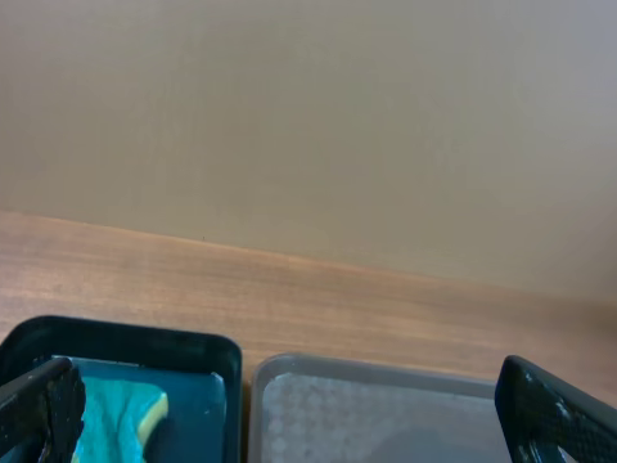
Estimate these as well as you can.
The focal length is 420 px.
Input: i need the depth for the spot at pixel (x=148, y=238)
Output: 58.3 cm
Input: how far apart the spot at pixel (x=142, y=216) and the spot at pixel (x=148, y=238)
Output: 3.3 cm
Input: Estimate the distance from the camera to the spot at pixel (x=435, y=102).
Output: 57.6 cm
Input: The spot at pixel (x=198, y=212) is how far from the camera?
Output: 59.5 cm
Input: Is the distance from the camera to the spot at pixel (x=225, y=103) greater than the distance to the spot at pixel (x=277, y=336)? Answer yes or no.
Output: yes
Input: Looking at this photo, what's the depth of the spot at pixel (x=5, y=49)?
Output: 47.3 cm
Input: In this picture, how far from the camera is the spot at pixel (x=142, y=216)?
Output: 58.6 cm
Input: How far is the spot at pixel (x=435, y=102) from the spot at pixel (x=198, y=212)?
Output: 36.3 cm
